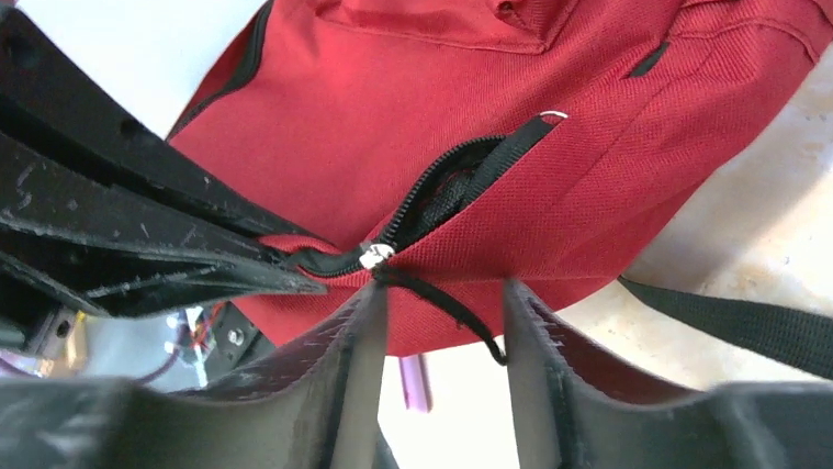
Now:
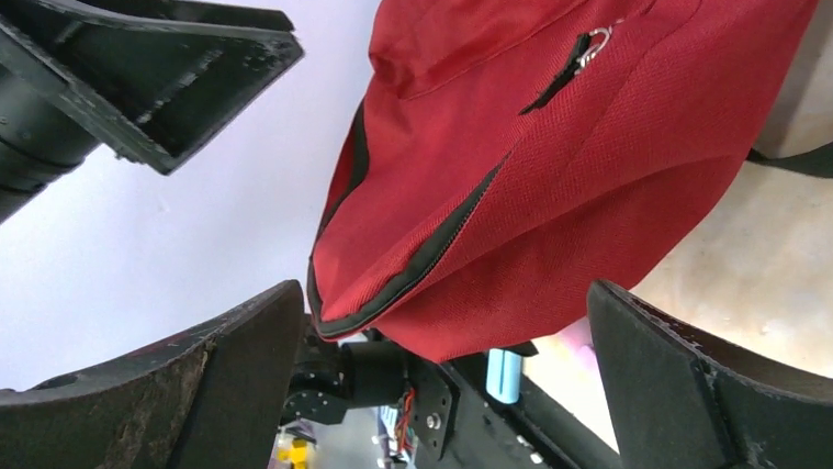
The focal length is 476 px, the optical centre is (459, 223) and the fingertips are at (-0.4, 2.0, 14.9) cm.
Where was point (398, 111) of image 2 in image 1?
[310, 28]
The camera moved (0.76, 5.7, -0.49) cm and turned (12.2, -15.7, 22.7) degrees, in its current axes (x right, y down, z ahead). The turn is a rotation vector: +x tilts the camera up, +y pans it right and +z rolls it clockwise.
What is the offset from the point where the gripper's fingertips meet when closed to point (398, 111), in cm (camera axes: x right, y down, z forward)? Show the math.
Match in image 1: (310, 28)
Lens distortion: small
Corrected for the turn = (310, 28) rotated by (-12.2, 15.7, -22.7) degrees = (409, 184)
Parallax in y = 184 − 111 = 73 px
Pixels from centre = 184 − 223 = -39 px
Depth = (focal length × move down − pixels from centre × move ahead) / parallax = (476 × 5.7 − (-39) × (-0.49)) / 73 = (2713.2 − 19.11) / 73 = 2694.09 / 73 = 36.9 cm
Right of the camera = (x − centre x) × depth / focal length = (398 − 459) × 36.9 / 476 = -4.7 cm
Down from the camera = (y − centre y) × depth / focal length = (111 − 223) × 36.9 / 476 = -8.7 cm
Offset = (right, down, depth) − fingertips = (-4.7, -8.7, 36.9) − (-0.4, 2.0, 14.9) = (-4.3, -10.7, 22.0) cm
Would the fingertips close on that exact spot? no
